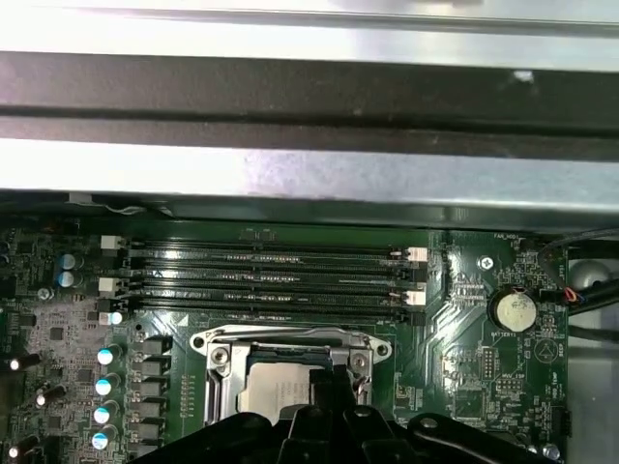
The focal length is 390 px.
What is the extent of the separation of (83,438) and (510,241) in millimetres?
242

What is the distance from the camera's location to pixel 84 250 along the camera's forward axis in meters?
0.199

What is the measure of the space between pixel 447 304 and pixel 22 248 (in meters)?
0.223

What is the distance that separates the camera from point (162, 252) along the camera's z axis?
197 mm

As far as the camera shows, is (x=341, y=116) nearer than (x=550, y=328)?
Yes

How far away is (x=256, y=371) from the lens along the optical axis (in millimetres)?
188

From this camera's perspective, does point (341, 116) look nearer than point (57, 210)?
Yes

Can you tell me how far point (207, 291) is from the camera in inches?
7.74

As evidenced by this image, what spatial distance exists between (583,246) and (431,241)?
0.092 m

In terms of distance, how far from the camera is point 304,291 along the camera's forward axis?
19.6cm

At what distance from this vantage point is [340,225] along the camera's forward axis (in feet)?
0.642

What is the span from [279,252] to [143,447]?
0.118 meters

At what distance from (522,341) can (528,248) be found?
1.89 inches

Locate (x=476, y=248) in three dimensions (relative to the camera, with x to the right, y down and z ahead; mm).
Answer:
(88, 7, 199)

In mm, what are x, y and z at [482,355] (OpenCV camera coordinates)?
(90, 61, 196)

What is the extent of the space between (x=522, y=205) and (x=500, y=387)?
181mm

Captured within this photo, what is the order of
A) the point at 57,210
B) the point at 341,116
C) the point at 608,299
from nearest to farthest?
the point at 341,116
the point at 57,210
the point at 608,299

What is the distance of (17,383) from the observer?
7.60 inches

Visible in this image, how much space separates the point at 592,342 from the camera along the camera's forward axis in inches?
8.29

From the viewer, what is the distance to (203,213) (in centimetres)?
19.1

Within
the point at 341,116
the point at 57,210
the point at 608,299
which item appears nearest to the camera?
the point at 341,116

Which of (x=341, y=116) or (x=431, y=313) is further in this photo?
(x=431, y=313)

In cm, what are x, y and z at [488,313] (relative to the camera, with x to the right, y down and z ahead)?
(9.3, 4.0, 19.7)
